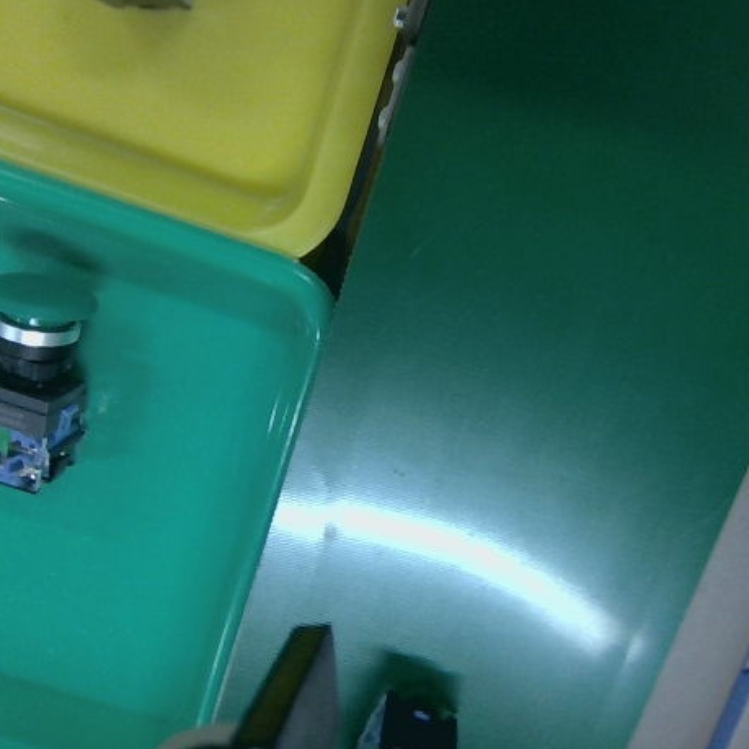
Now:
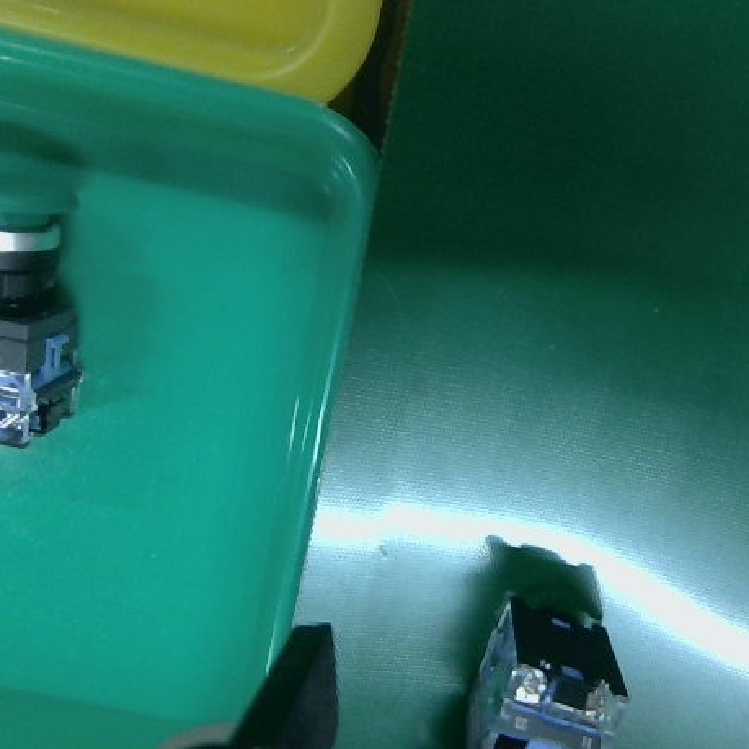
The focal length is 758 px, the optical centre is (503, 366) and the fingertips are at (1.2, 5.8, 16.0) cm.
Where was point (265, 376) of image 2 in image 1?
[232, 448]
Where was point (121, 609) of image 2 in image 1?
[98, 620]
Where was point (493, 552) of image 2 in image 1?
[376, 658]
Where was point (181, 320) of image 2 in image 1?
[169, 399]
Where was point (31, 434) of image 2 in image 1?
[42, 482]
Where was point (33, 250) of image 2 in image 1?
[58, 345]
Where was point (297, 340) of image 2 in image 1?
[260, 424]
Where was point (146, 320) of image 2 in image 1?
[141, 396]
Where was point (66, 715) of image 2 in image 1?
[45, 700]
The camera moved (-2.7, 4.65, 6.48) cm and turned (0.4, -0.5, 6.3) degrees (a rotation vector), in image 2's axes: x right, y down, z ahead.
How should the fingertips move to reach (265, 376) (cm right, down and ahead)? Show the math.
Same point in image 1: (232, 448)
Lens distortion: small
With the camera's turn undone = (232, 448) rotated by (-0.4, 0.5, -6.3) degrees = (250, 482)
Parallax in y = 482 - 376 = 106 px
Pixels from centre = 482 - 366 = 116 px
Depth = (focal length * move down - pixels from centre * move ahead) / parallax = (758 * 4.65 - 116 * 6.48) / 106 = (3524.7 - 751.68) / 106 = 2773.02 / 106 = 26.2 cm
Right of the camera = (x - centre x) * depth / focal length = (265 - 503) * 26.2 / 758 = -8.2 cm
Down from the camera = (y - centre y) * depth / focal length = (376 - 366) * 26.2 / 758 = 0.3 cm
From the fingertips = (right, down, depth) - fingertips = (-8.2, 0.3, 26.2) - (1.2, 5.8, 16.0) = (-9.4, -5.5, 10.2) cm
Is that point where the fingertips would close? no
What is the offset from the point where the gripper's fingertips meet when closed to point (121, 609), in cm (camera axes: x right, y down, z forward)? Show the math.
Same point in image 1: (98, 620)
Lens distortion: small
With the camera's turn undone = (98, 620) rotated by (-0.4, 0.5, -6.3) degrees = (136, 667)
Parallax in y = 667 - 609 = 58 px
Pixels from centre = 667 - 366 = 301 px
Depth = (focal length * move down - pixels from centre * move ahead) / parallax = (758 * 4.65 - 301 * 6.48) / 58 = (3524.7 - 1950.48) / 58 = 1574.22 / 58 = 27.1 cm
Right of the camera = (x - centre x) * depth / focal length = (121 - 503) * 27.1 / 758 = -13.7 cm
Down from the camera = (y - centre y) * depth / focal length = (609 - 366) * 27.1 / 758 = 8.7 cm
From the fingertips = (right, down, depth) - fingertips = (-13.7, 8.7, 27.1) - (1.2, 5.8, 16.0) = (-14.9, 2.9, 11.1) cm
Is that point where the fingertips would close? no
